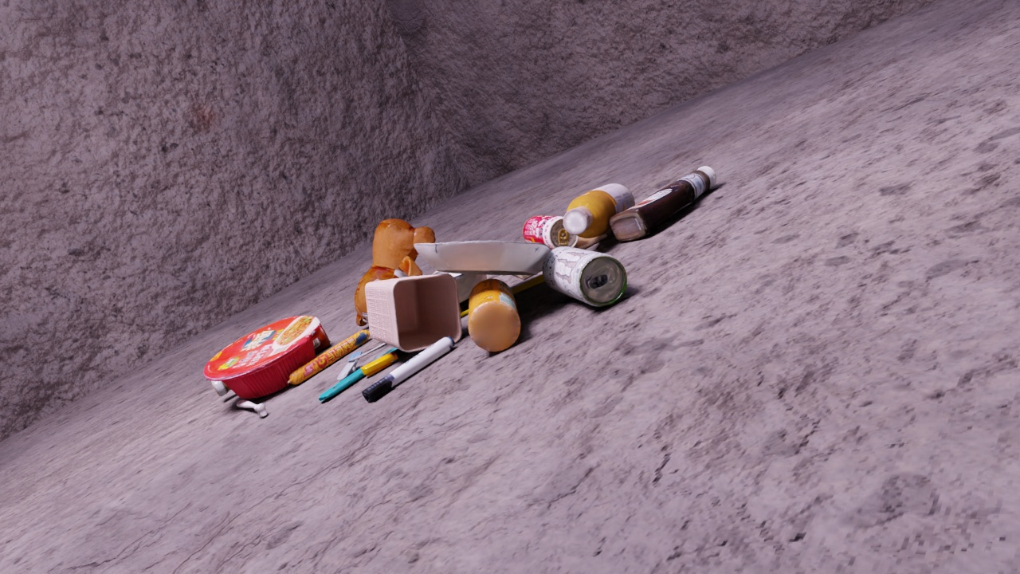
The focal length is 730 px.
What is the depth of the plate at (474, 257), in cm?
95.0
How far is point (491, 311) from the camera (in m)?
0.837
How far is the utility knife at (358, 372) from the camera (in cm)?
98.7
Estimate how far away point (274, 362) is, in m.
1.248
